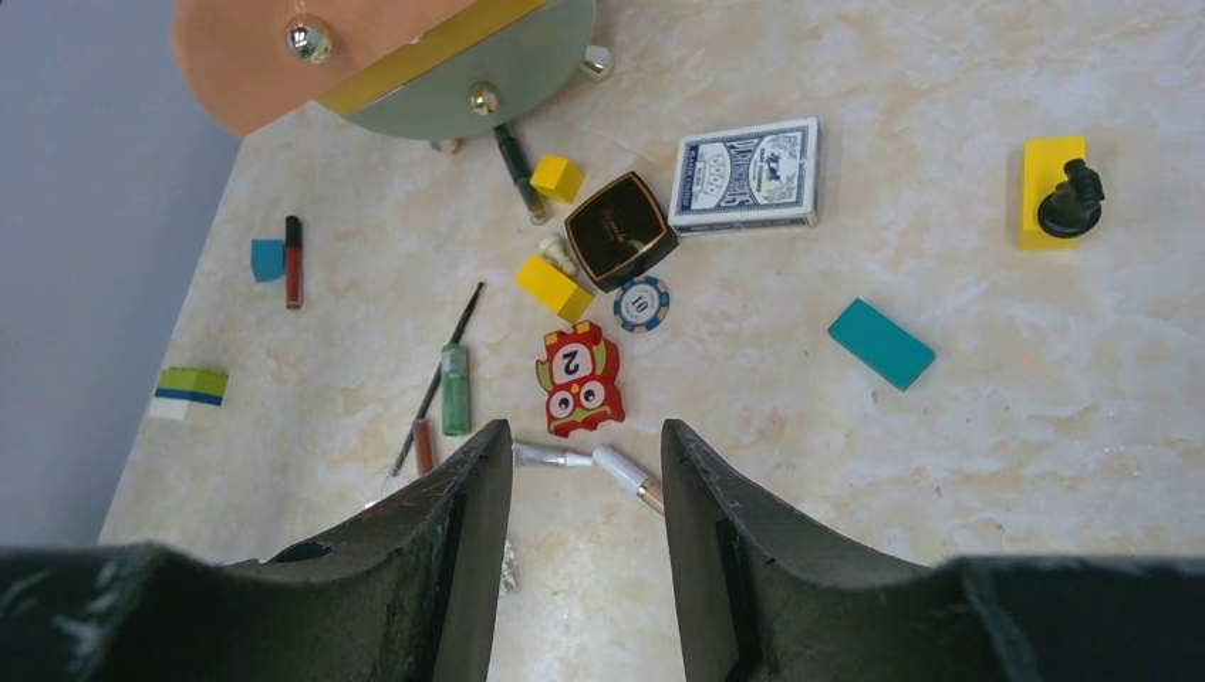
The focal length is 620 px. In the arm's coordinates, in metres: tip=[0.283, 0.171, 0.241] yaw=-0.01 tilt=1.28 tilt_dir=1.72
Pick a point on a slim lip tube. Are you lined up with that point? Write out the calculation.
Slim lip tube: at (638, 482)
Spot straight below the gripper: (785, 516)
Error right in the image ≈ -0.081 m
Error up in the image ≈ 0.023 m
Image right, in the arm's axes = (cos(yaw), sin(yaw)) = (cos(-0.01), sin(-0.01)) = (1.000, -0.010)
Image up, in the arm's axes = (-sin(yaw), cos(yaw)) = (0.010, 1.000)
Move = error right * image right + error up * image up = -0.081 * (1.000, -0.010) + 0.023 * (0.010, 1.000) = (-0.081, 0.024) m
Goal = tip + move = (0.283, 0.171) + (-0.081, 0.024) = (0.202, 0.195) m
Length of the move = sqrt((-0.081)^2 + 0.024^2) = 0.084 m
Lined up (within 0.02 m)? 0.084 >= 0.02, so no
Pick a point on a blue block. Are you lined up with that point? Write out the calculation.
Blue block: at (871, 337)
Spot straight below the gripper: (785, 516)
Error right in the image ≈ 0.059 m
Error up in the image ≈ 0.089 m
Image right, in the arm's axes = (cos(yaw), sin(yaw)) = (cos(-0.01), sin(-0.01)) = (1.000, -0.010)
Image up, in the arm's axes = (-sin(yaw), cos(yaw)) = (0.010, 1.000)
Move = error right * image right + error up * image up = 0.059 * (1.000, -0.010) + 0.089 * (0.010, 1.000) = (0.060, 0.088) m
Goal = tip + move = (0.283, 0.171) + (0.060, 0.088) = (0.343, 0.259) m
Length of the move = sqrt(0.060^2 + 0.088^2) = 0.107 m
Lined up (within 0.02 m)? 0.107 >= 0.02, so no
